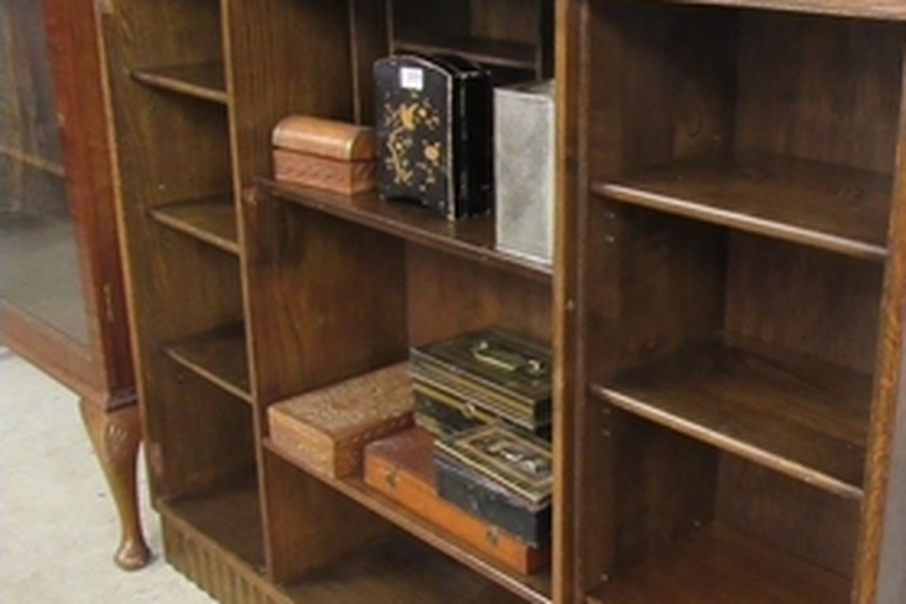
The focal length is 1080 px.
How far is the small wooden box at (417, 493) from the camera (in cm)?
176.5
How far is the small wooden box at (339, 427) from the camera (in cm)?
189.2
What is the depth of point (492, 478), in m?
1.62
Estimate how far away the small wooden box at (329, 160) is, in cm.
173.4
